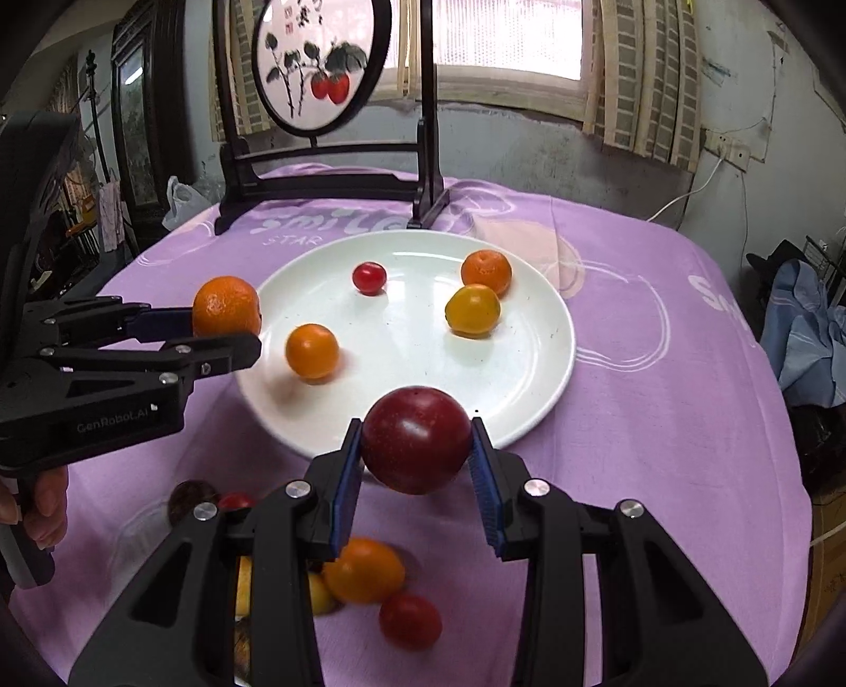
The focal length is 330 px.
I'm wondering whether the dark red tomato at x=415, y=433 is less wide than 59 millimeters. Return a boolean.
true
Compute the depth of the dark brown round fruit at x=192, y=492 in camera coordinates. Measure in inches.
Roughly 5.7 inches from the viewpoint.
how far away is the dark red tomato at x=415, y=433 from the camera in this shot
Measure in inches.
The camera is 4.0 inches from the dark red tomato at x=415, y=433.
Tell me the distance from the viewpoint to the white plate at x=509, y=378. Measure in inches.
About 8.6 inches.
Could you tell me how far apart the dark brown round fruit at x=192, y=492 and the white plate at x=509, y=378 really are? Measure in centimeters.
I'd say 22.1 centimeters.
